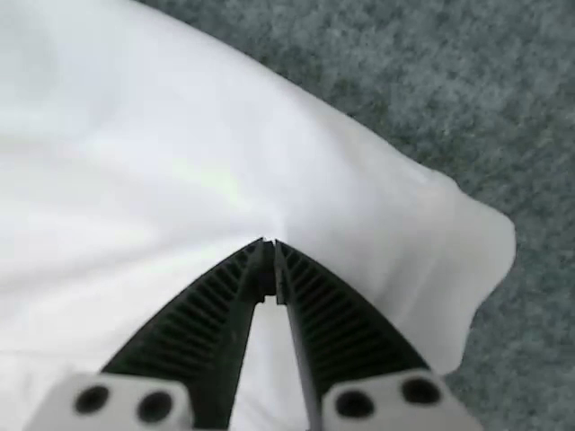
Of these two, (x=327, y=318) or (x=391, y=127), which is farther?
(x=391, y=127)

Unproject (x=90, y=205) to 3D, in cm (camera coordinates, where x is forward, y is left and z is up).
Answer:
(13.8, 6.5, 0.1)

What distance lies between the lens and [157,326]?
0.10 meters

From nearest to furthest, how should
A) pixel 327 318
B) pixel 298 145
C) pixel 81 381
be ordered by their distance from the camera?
pixel 81 381
pixel 327 318
pixel 298 145

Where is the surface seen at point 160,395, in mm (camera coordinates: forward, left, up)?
(75, 23, -34)

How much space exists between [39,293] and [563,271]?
0.19m

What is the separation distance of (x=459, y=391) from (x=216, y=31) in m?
0.16

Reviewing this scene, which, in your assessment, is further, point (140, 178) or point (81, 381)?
point (140, 178)

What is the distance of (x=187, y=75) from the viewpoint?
11.9 centimetres

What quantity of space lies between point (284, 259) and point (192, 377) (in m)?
0.05

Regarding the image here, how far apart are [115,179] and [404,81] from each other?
0.10 m

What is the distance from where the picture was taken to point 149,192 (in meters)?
0.14

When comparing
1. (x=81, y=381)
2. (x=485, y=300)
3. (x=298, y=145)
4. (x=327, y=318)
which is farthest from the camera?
(x=485, y=300)

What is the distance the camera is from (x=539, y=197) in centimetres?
13.2

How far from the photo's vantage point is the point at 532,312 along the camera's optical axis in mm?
152

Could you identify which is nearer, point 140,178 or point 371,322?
point 371,322

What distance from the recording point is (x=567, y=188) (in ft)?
0.43

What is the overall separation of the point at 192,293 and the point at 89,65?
0.07 metres

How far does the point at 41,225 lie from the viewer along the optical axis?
0.467 feet

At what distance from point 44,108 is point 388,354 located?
12.0cm

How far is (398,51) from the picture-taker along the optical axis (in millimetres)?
115

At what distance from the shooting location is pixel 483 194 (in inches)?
5.22

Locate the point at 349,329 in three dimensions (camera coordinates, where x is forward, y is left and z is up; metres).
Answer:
(0.095, -0.016, -0.028)
